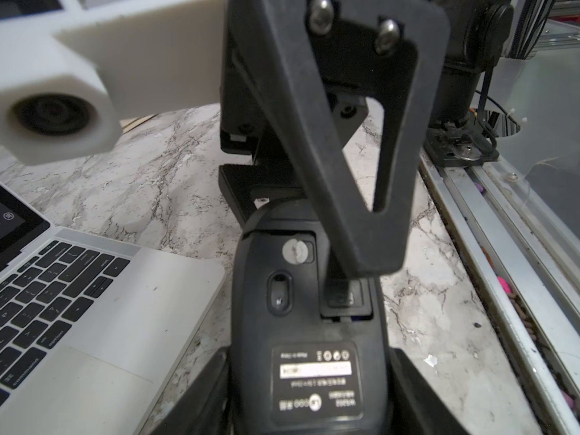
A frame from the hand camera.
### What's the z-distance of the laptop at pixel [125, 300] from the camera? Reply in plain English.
Maybe 199 mm.

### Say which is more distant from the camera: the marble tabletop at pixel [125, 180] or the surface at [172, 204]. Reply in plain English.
The marble tabletop at pixel [125, 180], by depth.

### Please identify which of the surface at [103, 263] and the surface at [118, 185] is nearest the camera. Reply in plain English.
The surface at [103, 263] is in front.

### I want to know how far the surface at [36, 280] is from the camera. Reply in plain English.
Approximately 225 mm.

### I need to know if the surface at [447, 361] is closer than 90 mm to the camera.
no

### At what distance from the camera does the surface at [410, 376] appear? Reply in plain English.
Roughly 67 mm from the viewpoint.

